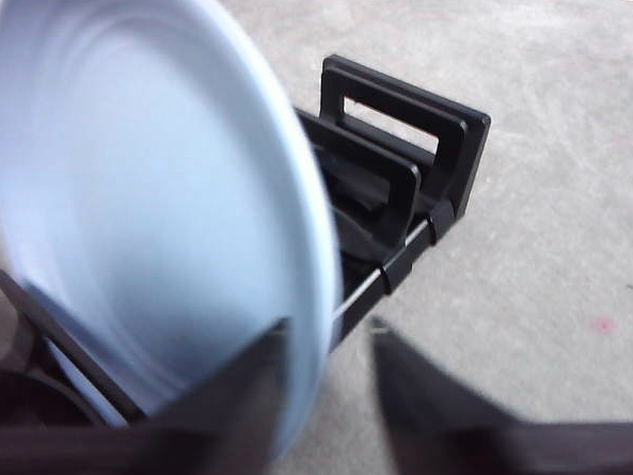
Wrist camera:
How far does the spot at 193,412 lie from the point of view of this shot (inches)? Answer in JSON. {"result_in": 3.3}
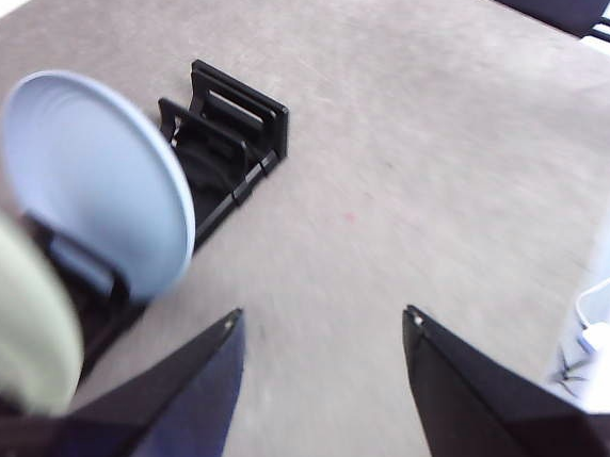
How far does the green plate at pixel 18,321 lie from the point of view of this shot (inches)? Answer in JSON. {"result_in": 14.7}
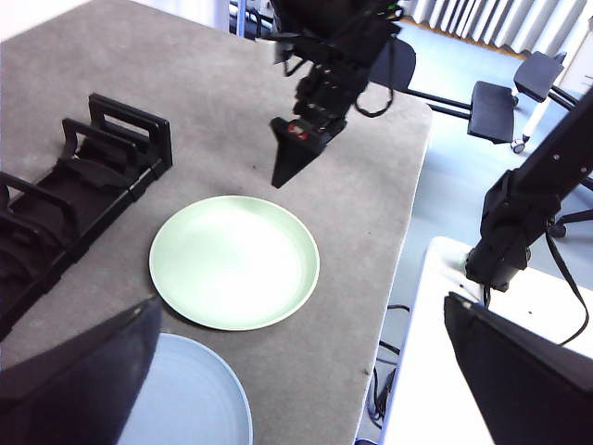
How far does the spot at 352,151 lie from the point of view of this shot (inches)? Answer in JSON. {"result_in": 28.4}
